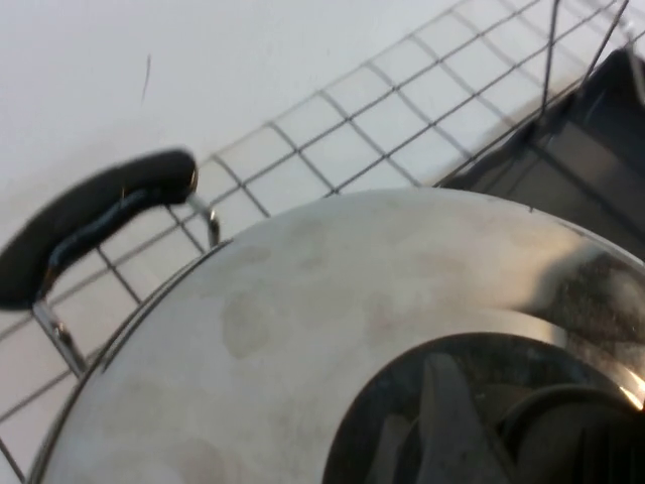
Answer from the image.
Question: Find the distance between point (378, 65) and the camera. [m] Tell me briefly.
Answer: Relative to the camera, point (378, 65) sits at a depth of 0.522 metres.

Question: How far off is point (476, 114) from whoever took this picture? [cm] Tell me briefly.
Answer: From the viewpoint of this photo, point (476, 114) is 52.4 centimetres away.

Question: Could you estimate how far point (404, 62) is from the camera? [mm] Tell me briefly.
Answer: The camera sees point (404, 62) at a depth of 533 millimetres.

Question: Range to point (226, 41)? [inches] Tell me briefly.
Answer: Looking through the camera, point (226, 41) is about 14.4 inches away.

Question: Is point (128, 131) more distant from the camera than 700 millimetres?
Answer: no

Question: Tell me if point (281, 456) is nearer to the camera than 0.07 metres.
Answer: no

